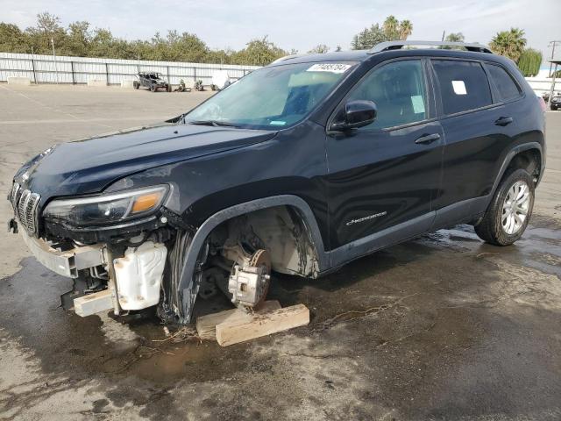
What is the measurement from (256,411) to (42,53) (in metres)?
64.8

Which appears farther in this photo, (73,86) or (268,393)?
(73,86)

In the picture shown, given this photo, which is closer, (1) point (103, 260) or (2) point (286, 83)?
(1) point (103, 260)

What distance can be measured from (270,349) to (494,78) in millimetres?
3376

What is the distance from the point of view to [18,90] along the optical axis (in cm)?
3312

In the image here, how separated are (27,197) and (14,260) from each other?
7.12ft

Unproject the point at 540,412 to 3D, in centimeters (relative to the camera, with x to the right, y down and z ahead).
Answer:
(134, 104, 248)

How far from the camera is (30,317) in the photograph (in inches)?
137

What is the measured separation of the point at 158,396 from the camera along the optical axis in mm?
2574

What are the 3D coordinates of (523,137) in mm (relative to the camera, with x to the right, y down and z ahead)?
(2363, -711, 4672)

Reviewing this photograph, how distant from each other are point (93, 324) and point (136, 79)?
4586cm

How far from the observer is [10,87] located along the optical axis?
119 ft

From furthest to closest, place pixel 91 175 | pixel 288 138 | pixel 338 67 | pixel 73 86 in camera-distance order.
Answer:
pixel 73 86 > pixel 338 67 > pixel 288 138 > pixel 91 175

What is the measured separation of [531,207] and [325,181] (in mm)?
3199

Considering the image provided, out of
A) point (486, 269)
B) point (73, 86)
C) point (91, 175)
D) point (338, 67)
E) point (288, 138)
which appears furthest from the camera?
point (73, 86)

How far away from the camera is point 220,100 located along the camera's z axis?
4.21 metres

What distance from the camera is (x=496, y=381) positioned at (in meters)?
2.74

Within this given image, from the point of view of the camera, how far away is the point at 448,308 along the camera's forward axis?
367cm

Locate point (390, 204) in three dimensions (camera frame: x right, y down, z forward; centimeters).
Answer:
(82, -4, 358)

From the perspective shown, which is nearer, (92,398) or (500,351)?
(92,398)

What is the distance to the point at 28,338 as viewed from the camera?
3203 mm

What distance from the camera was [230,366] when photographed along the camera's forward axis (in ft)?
9.43

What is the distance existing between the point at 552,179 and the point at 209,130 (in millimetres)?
7738
